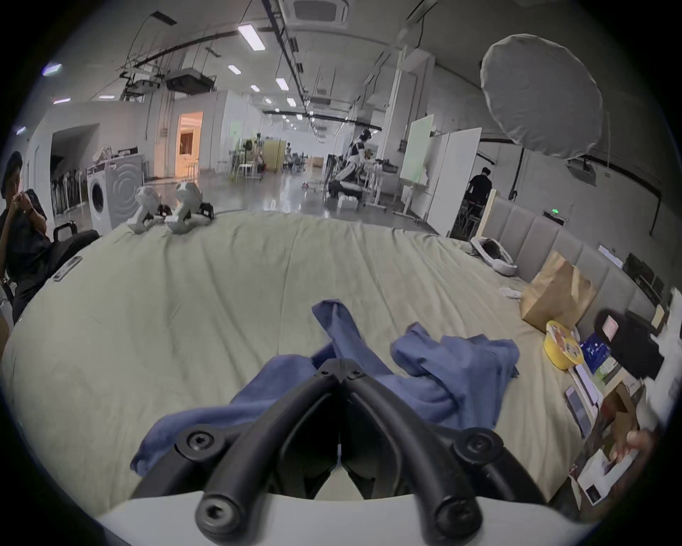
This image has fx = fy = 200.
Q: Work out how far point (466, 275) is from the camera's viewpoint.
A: approx. 2.2 ft
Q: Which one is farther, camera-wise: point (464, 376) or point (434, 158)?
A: point (434, 158)
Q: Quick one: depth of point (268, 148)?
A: approx. 18.0 ft
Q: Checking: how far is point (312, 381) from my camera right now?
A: approx. 0.3 ft
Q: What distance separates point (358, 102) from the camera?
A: approx. 17.7 ft
